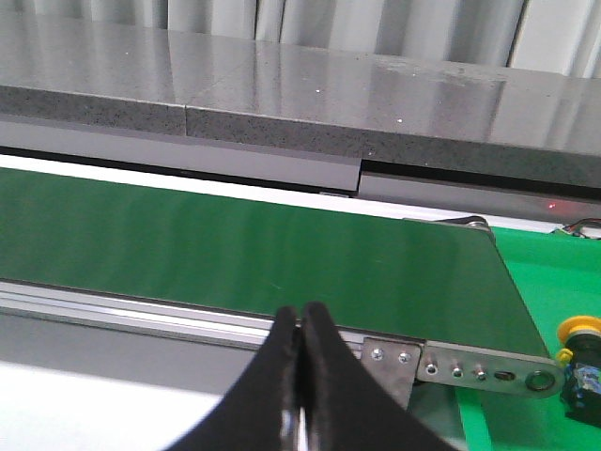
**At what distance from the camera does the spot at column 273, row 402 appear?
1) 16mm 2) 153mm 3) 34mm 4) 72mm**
4) 72mm

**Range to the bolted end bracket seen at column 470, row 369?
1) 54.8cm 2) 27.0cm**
2) 27.0cm

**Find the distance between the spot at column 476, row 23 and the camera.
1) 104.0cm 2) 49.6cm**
1) 104.0cm

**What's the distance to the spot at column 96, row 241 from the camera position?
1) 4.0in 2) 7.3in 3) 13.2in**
3) 13.2in

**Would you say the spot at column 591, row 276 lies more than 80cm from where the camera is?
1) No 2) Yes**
1) No

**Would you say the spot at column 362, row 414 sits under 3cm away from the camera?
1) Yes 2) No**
2) No

